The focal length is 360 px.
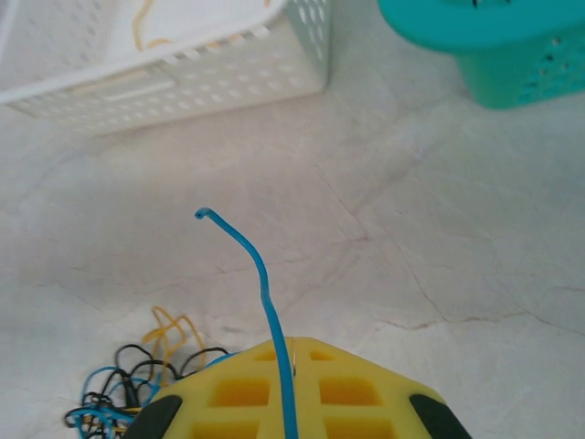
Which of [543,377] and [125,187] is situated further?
[125,187]

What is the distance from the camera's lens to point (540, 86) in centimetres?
15.7

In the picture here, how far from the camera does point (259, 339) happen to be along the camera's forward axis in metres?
0.213

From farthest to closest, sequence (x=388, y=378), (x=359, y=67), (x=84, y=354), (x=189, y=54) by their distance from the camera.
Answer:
(x=84, y=354)
(x=359, y=67)
(x=189, y=54)
(x=388, y=378)

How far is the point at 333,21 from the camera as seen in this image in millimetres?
251

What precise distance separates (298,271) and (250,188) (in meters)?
0.067

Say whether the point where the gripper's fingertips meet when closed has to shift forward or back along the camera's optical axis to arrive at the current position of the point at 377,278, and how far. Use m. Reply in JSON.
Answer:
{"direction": "forward", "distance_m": 0.101}

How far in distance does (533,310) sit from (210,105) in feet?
0.752

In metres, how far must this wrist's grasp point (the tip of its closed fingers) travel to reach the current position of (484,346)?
0.119

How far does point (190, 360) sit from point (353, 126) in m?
0.180

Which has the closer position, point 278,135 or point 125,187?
point 278,135

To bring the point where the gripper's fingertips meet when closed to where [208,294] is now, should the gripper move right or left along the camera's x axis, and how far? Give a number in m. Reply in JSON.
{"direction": "left", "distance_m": 0.054}

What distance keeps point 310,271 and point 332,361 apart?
0.135 meters

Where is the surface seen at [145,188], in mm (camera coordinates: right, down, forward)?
(-114, -25, 286)

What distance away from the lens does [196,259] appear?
248 mm

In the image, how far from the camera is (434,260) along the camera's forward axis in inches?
7.27

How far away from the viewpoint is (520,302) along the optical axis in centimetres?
16.5

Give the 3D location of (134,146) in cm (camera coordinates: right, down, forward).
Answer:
(-13.1, -6.3, 30.5)

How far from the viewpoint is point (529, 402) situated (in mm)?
154

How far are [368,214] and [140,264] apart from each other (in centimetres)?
17.2

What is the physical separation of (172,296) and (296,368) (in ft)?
0.637

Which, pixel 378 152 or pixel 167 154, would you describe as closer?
pixel 378 152

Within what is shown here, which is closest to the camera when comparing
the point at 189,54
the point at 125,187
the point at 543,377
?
the point at 543,377

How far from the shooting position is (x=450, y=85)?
0.672ft

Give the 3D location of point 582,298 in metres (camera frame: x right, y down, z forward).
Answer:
(0.129, 0.034, 0.156)

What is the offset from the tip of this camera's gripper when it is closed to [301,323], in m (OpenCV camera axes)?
(0.006, 0.023, 0.112)

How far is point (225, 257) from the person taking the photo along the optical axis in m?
0.238
